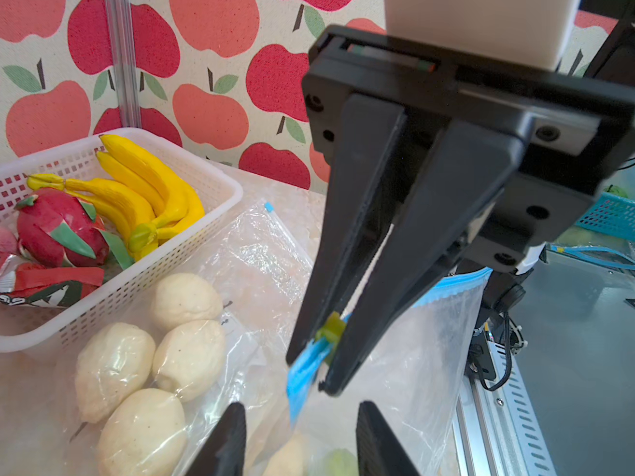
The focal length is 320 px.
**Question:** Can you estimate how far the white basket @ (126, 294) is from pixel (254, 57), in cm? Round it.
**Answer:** 52 cm

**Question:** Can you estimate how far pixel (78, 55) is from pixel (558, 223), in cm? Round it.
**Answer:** 80 cm

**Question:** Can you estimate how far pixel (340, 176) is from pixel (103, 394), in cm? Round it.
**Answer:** 33 cm

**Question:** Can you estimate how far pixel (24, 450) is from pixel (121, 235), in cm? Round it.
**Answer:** 27 cm

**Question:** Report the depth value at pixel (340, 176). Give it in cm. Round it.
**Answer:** 10 cm

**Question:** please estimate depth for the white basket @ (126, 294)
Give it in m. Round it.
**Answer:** 0.36 m

